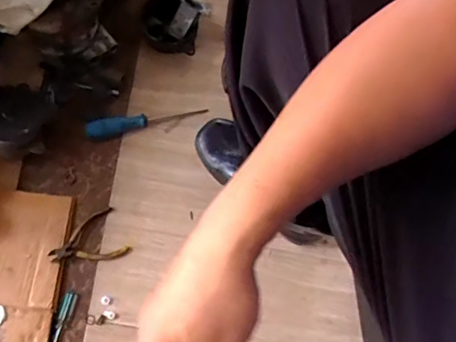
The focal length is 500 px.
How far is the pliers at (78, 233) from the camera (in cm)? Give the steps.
Opposite edges: (48, 255), (132, 248)
Physical size across the view: about 13.0 cm
Apparent size = sqrt((132 - 48)^2 + (255 - 248)^2) = 84 px
Depth = focal length * physical size / apparent size = 500 * 13.0 / 84 = 77.4 cm
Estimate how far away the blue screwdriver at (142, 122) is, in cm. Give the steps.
Opposite edges: (85, 133), (206, 108)
Physical size across the view: about 19.9 cm
Apparent size = sqrt((206 - 85)^2 + (133 - 108)^2) = 124 px
Depth = focal length * physical size / apparent size = 500 * 19.9 / 124 = 80.2 cm
